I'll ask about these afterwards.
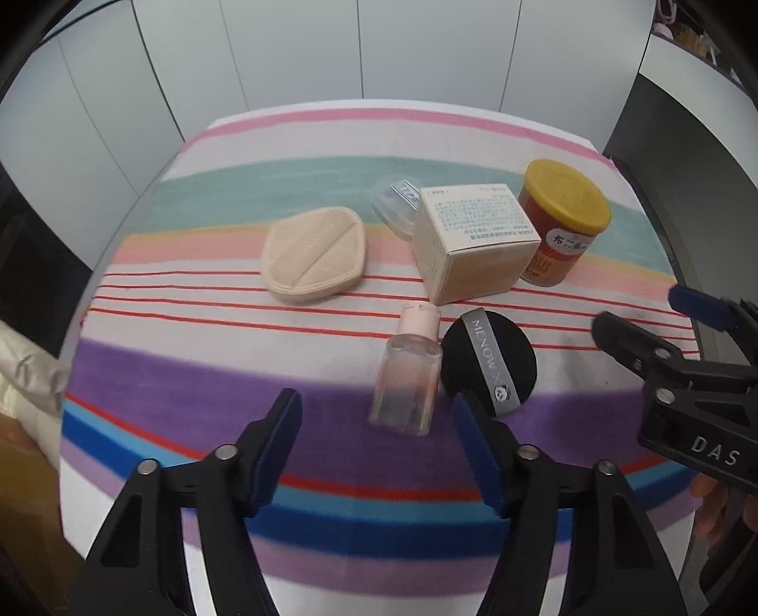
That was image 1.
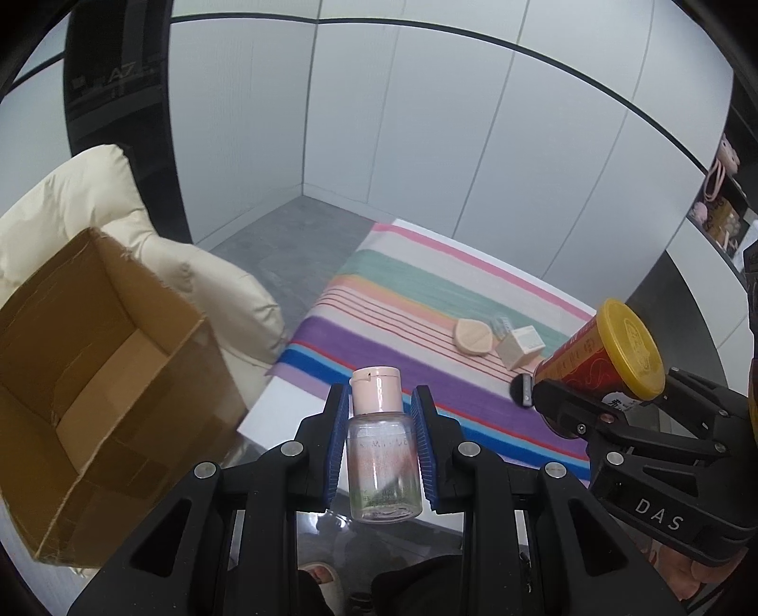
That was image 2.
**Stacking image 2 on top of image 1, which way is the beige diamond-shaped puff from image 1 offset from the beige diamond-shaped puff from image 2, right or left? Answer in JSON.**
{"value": "left"}

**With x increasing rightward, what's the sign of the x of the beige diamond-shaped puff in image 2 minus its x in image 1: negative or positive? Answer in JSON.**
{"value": "positive"}

